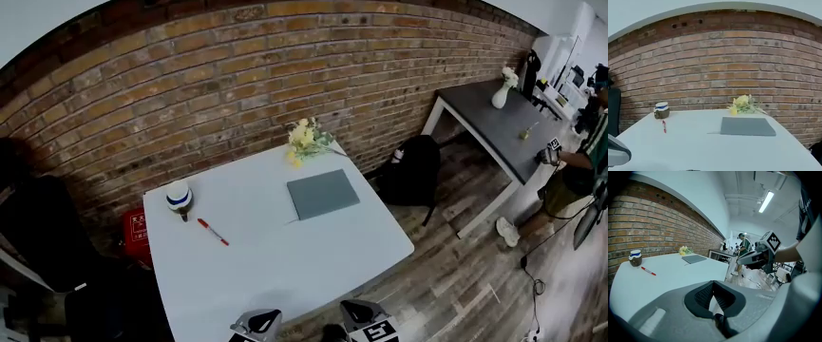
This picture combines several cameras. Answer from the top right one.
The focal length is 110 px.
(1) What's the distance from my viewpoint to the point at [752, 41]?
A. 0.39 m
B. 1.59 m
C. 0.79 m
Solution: C
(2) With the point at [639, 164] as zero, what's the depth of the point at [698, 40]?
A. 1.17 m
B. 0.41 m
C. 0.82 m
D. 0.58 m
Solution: D
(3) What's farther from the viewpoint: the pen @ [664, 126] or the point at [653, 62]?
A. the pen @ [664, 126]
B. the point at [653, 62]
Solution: B
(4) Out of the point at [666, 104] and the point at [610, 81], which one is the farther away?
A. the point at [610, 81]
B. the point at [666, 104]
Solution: A
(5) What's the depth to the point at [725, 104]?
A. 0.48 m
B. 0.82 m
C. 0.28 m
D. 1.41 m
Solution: B
